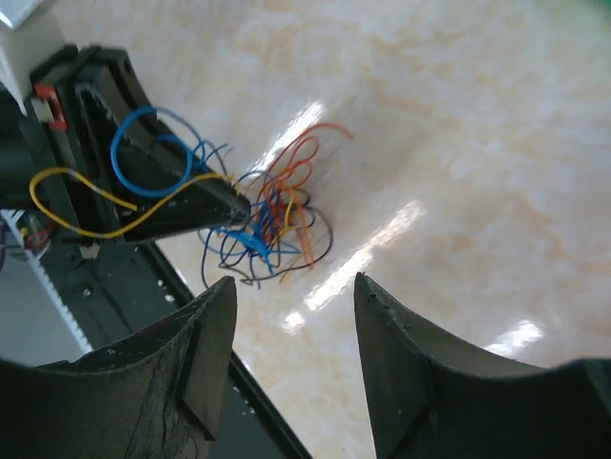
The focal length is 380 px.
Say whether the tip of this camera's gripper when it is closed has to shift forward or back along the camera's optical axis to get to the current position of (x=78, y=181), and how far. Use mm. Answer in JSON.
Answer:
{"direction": "forward", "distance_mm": 38}

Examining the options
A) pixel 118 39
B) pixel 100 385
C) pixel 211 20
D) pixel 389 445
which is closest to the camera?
pixel 100 385

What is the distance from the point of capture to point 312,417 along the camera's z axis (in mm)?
315

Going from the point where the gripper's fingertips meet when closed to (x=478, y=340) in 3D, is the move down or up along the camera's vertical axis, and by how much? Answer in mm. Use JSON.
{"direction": "down", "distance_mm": 59}

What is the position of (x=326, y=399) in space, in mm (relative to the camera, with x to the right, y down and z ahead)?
(18, 139, 311)

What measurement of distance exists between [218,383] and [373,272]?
20.1 centimetres

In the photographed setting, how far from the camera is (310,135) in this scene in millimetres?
315

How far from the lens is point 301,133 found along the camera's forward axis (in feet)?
1.04

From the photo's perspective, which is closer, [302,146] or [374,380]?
[374,380]

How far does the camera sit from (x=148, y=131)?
7.85 inches

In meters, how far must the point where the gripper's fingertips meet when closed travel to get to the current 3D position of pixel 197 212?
0.11

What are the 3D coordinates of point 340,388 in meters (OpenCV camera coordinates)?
(0.029, 0.128, 0.307)

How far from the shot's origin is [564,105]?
253mm

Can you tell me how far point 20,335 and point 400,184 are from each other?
46.0cm

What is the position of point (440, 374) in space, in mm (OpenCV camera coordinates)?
(22, 23, 62)

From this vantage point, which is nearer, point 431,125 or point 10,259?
point 431,125

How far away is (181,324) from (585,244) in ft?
0.88

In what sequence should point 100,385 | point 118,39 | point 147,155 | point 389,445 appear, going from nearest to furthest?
point 100,385 < point 389,445 < point 147,155 < point 118,39

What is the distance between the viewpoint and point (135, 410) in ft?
0.19

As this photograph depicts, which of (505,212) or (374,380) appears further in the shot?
(505,212)

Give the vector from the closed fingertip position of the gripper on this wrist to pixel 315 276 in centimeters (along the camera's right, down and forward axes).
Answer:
(1.2, 1.7, 16.5)

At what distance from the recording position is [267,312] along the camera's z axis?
329mm

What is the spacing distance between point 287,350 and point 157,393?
26.7 cm

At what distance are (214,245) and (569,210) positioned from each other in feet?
0.93

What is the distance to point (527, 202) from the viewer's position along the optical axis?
0.26 metres

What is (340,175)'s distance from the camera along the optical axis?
0.31 meters

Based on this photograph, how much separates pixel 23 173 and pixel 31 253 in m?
0.30
